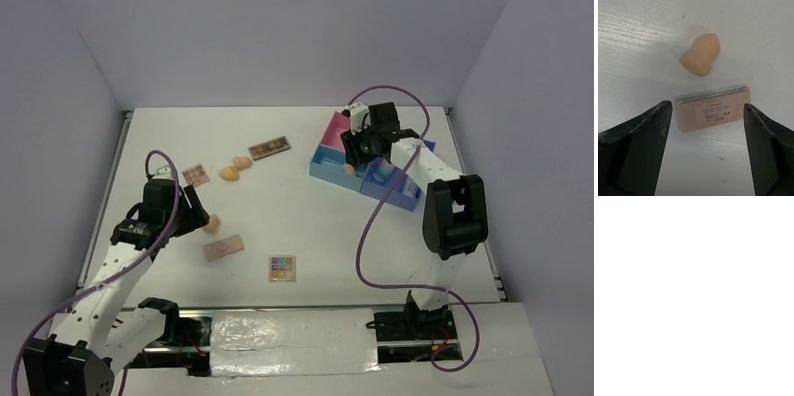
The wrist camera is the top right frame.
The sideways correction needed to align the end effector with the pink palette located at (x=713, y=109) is 4mm right.
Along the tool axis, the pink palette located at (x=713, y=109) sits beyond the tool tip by 63mm.
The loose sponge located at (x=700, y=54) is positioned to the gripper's left.
